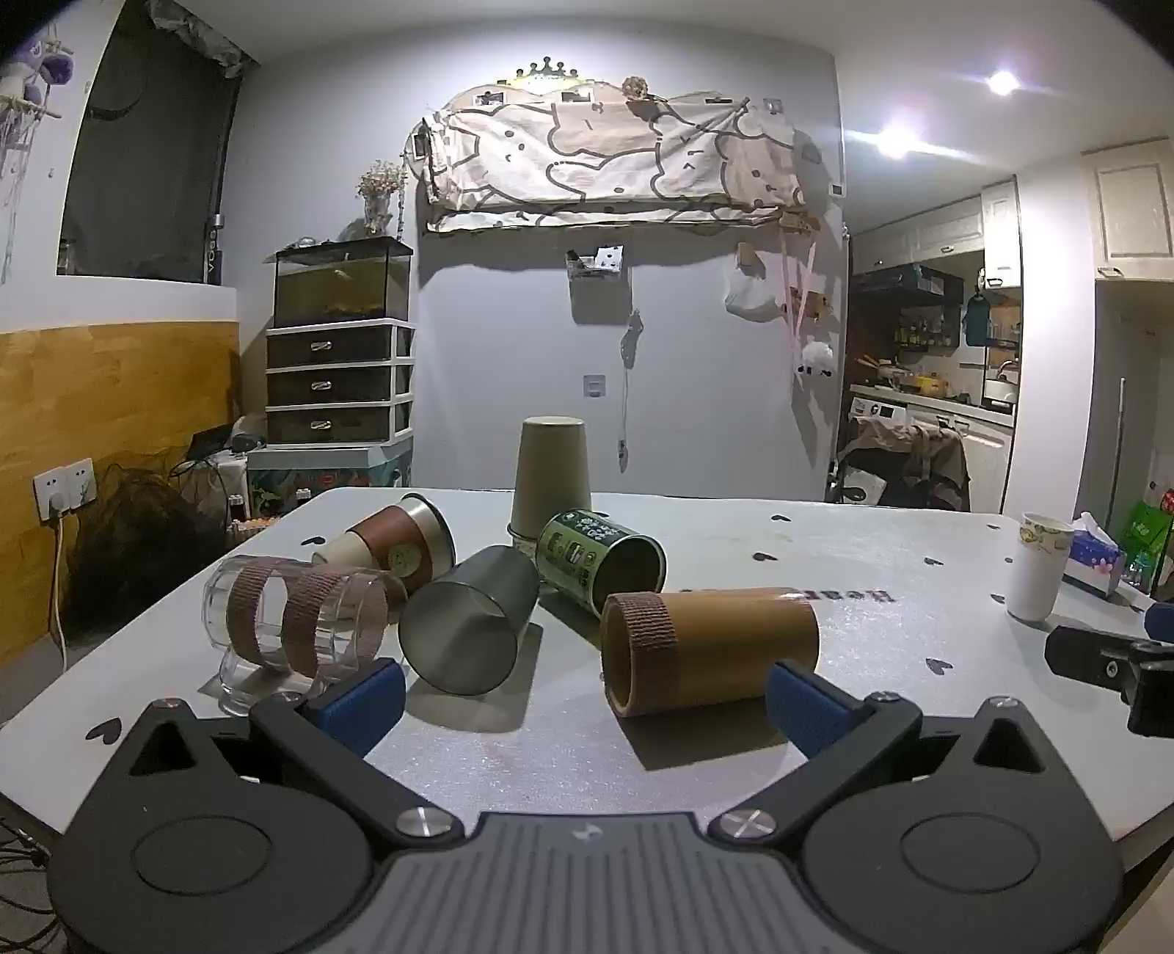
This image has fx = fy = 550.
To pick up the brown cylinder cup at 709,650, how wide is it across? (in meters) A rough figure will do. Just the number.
0.07
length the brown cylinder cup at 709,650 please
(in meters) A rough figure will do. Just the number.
0.13
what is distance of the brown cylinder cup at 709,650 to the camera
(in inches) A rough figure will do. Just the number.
11
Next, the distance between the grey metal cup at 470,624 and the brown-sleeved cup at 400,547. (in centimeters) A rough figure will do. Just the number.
14
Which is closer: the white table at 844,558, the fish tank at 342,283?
white table
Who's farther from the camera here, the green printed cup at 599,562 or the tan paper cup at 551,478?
tan paper cup
